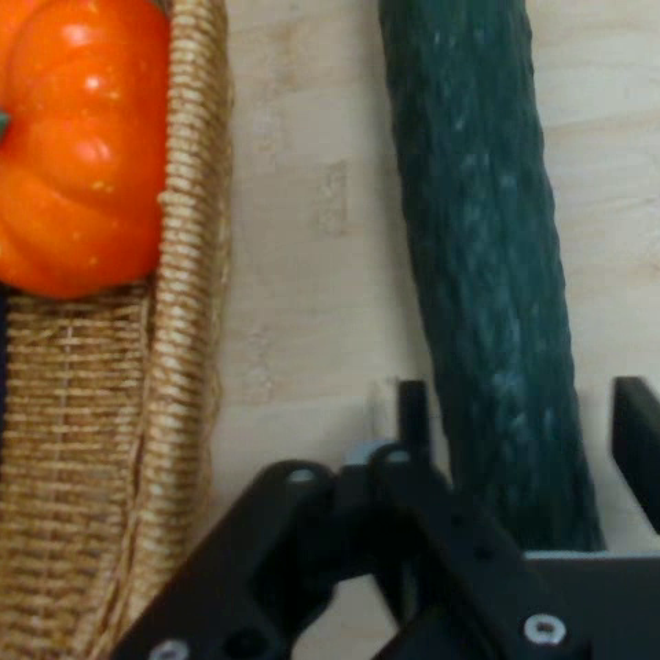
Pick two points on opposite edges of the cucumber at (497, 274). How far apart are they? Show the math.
True size ≈ 3.5 cm
Edges: (417, 286), (561, 265)
Size in the image = √((561 − 417)² + (286 − 265)²) = 146 px
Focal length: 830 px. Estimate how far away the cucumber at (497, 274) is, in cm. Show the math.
Depth = focal length × true size / size in the image = 830 × 3.5 / 146 = 19.9 cm
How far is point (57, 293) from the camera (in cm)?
22.3
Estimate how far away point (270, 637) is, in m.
0.10
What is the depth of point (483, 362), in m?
0.19
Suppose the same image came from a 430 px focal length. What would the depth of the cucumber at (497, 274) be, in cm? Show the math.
Depth = focal length × true size / size in the image = 430 × 3.5 / 146 = 10.3 cm
